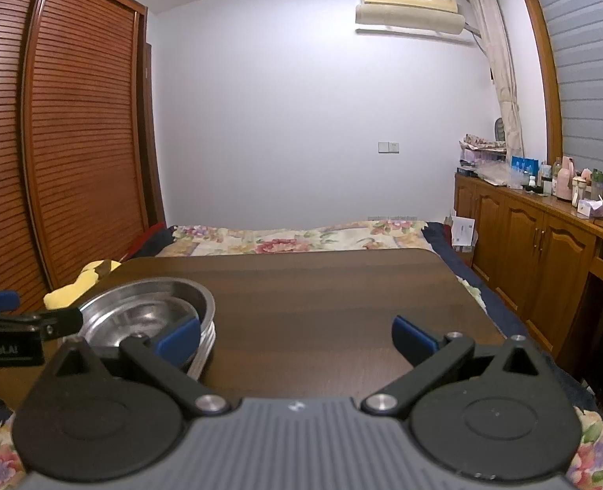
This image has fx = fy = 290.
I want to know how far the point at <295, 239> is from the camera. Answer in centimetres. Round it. approximately 151 centimetres
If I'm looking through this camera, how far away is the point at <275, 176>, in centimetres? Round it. approximately 229 centimetres
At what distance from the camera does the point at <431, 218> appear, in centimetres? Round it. approximately 232 centimetres
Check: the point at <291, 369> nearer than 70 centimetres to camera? yes
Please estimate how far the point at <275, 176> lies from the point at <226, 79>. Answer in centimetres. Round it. approximately 92 centimetres
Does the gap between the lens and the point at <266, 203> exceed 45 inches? yes
